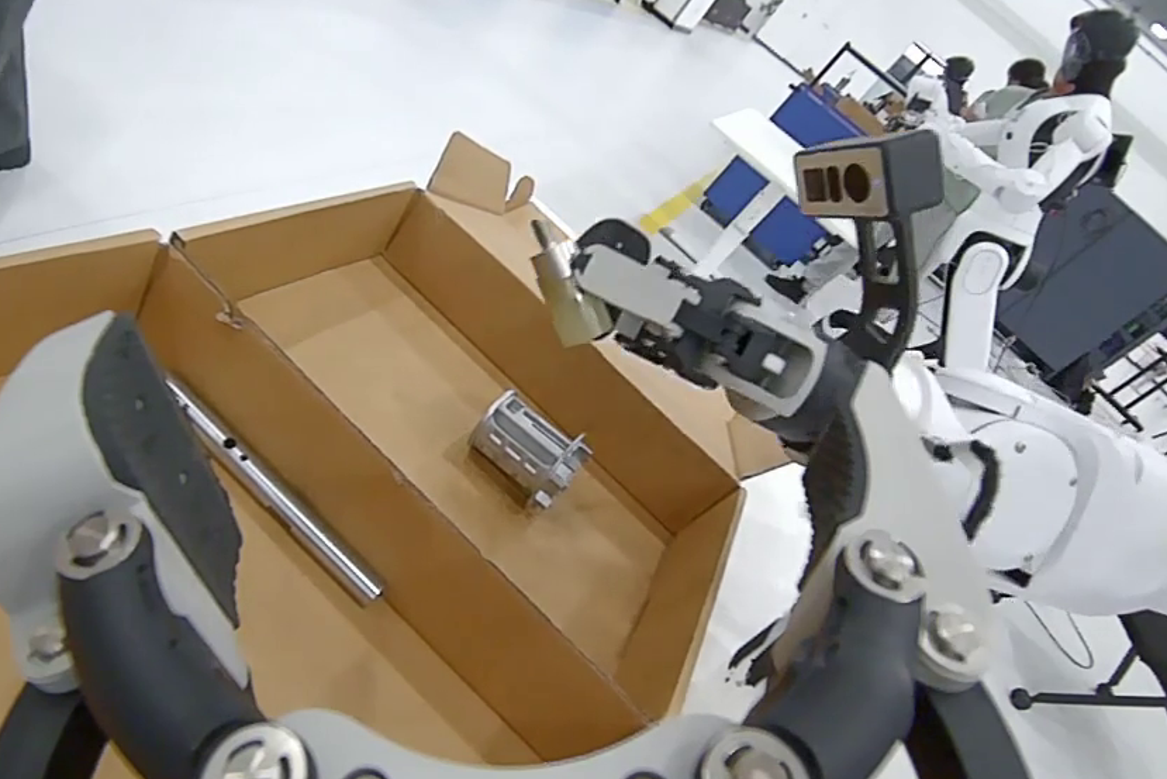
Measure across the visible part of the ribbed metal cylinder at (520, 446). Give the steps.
Actual span ≈ 6.5 cm
Edges: (481, 417), (570, 484)
Apparent span = √((570 − 481)² + (484 − 417)²) = 111 px
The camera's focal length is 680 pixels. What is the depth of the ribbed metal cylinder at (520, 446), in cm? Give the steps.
Distance = focal length × actual span ÷ apparent span = 680 × 6.5 ÷ 111 = 39.8 cm
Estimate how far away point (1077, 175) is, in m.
1.888
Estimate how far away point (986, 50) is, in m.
5.594
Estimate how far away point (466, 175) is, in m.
0.565
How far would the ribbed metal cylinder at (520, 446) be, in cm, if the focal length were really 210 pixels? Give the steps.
Distance = focal length × actual span ÷ apparent span = 210 × 6.5 ÷ 111 = 12.3 cm
